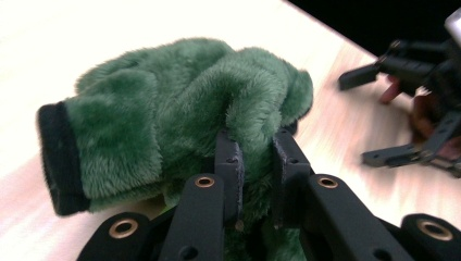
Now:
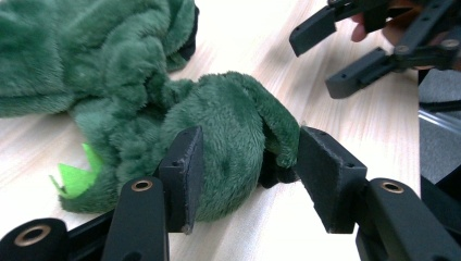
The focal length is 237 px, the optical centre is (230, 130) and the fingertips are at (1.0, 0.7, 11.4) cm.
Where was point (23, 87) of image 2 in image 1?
[119, 187]
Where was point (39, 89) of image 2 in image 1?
[135, 185]
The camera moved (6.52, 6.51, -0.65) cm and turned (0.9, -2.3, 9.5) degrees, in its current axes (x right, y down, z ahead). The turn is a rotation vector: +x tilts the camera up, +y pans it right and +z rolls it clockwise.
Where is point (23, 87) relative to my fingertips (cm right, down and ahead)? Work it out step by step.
Same point in image 1: (119, 187)
Lens distortion: small
Without the rotation = (119, 187) rotated by (-0.9, 2.3, -9.5) degrees = (141, 207)
Disparity in y = 207 − 87 = 120 px
Pixels from centre = 207 − 130 = 77 px
Depth = (focal length × move down − pixels from centre × move ahead) ÷ disparity = (237 × 6.51 − 77 × (-0.65)) ÷ 120 = (1542.87 − (-50.05)) ÷ 120 = 1592.92 ÷ 120 = 13.3 cm
Right of the camera ≈ -11.8 cm
Down from the camera ≈ -2.4 cm
Offset = (right, down, depth) − fingertips = (-11.8, -2.4, 13.3) − (1.0, 0.7, 11.4) = (-12.8, -3.1, 1.9) cm
Between the fingers? no
